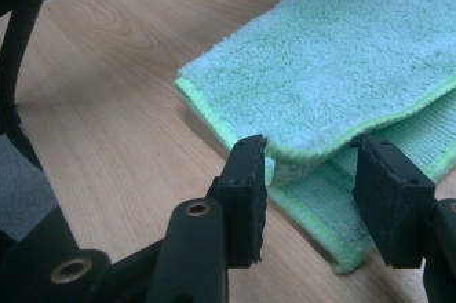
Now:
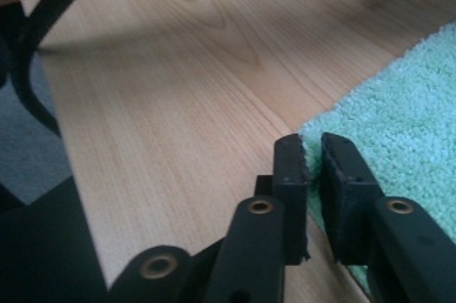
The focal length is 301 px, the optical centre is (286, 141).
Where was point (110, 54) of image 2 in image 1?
[68, 86]
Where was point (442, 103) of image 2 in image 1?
[302, 57]
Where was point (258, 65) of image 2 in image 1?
[175, 66]
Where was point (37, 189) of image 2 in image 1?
hidden
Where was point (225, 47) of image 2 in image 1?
[152, 60]
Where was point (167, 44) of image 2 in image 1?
[109, 69]
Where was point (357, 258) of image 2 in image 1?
on the gripper
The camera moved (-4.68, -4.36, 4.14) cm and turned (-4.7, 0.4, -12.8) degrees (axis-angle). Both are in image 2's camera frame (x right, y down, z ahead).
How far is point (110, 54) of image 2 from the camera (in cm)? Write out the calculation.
Match in image 1: (68, 86)
Lens distortion: small
Without the rotation = (68, 86) rotated by (4.7, -0.4, 12.8) degrees = (80, 11)
Parallax in y = 11 - 54 = -43 px
Pixels from centre = 11 - 141 = -130 px
Depth = (focal length * move down - pixels from centre * move ahead) / parallax = (301 * (-4.36) - (-130) * 4.14) / (-43) = (-1312.36 - (-538.2)) / (-43) = -774.16 / (-43) = 18.0 cm
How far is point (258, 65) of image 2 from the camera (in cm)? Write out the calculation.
Match in image 1: (175, 66)
Lens distortion: small
Without the rotation = (175, 66) rotated by (4.7, -0.4, 12.8) degrees = (192, 15)
Parallax in x = 192 - 258 = -66 px
Pixels from centre = 192 - 286 = -94 px
Depth = (focal length * move right - pixels from centre * move ahead) / parallax = (301 * (-4.68) - (-94) * 4.14) / (-66) = (-1408.68 - (-389.16)) / (-66) = -1019.52 / (-66) = 15.4 cm
